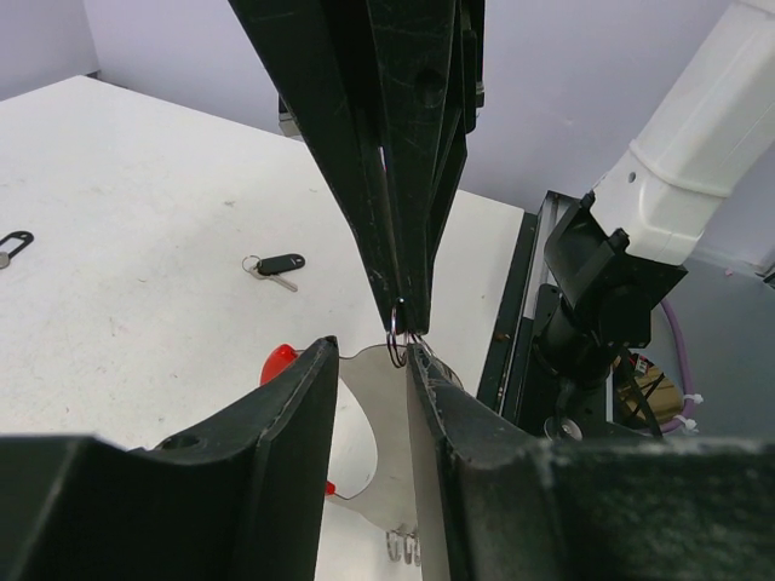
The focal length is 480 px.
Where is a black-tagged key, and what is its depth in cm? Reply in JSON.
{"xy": [286, 263], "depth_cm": 46.8}
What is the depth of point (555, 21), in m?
0.521
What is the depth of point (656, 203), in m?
0.283
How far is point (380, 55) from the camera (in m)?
0.116
